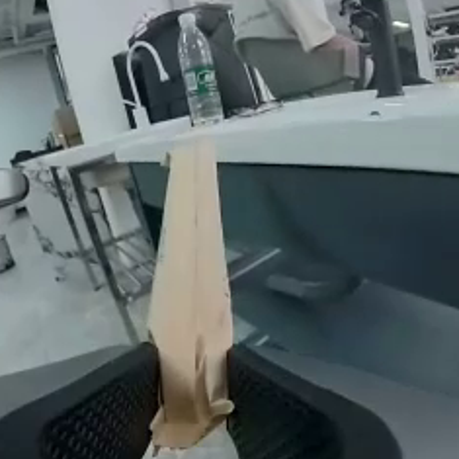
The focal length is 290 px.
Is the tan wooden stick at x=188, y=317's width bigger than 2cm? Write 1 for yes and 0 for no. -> 1
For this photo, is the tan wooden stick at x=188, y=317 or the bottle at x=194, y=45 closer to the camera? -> The tan wooden stick.
